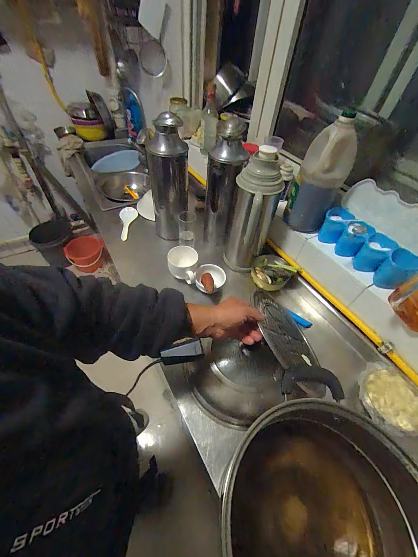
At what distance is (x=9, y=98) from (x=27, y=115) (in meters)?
0.094

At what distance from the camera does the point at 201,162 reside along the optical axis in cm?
106.4

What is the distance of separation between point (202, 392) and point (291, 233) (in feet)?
1.659

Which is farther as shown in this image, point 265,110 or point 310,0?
point 265,110

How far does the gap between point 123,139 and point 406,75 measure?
129.4cm

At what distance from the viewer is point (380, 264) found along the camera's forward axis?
1.862 ft

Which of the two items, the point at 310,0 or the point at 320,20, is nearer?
the point at 310,0

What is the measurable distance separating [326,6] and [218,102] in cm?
56.0

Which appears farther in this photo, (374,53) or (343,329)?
(374,53)

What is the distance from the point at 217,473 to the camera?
45.2cm

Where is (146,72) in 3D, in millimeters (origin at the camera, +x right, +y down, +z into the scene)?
(-284, -937, 1044)

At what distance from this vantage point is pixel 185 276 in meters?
0.721

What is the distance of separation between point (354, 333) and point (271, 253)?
326 mm

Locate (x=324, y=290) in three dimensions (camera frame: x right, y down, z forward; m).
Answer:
(0.339, 0.034, 0.677)

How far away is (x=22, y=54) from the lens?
3.656 ft

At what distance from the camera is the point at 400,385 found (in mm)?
519

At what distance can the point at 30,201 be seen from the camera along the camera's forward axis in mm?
1537

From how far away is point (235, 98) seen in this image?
3.409ft

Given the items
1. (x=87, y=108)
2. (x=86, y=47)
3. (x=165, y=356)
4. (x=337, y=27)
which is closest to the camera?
(x=165, y=356)

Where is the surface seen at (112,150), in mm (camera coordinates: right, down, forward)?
(-587, -780, 1401)

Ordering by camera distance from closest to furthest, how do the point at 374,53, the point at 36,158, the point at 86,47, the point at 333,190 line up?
the point at 333,190 < the point at 374,53 < the point at 86,47 < the point at 36,158

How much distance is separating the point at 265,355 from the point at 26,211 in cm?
184.7

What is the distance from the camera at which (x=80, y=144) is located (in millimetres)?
1313
